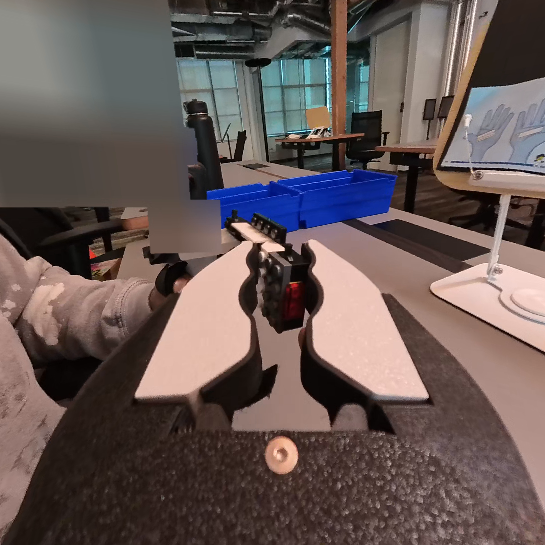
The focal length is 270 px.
distance camera the spot at pixel column 492, row 362
Report lengths in meters.
Answer: 0.29
Tell me which of the spot at pixel column 385, row 24 and the black lego assembly located at column 274, row 293 is more distant from the lens.
Answer: spot at pixel column 385, row 24
Which sits in front relative to the camera, the spot at pixel column 267, row 269 or the spot at pixel column 170, row 468?
Answer: spot at pixel column 170, row 468
I wonder if the spot at pixel column 249, row 212 is further away from the camera than the spot at pixel column 68, row 232.
Answer: Nope.
How far is the black lego assembly located at column 274, row 293 from the spot at pixel column 385, row 24 in meters?
Answer: 6.45
please estimate depth for the spot at pixel column 512, row 187
Report lengths in meters.
Answer: 0.31
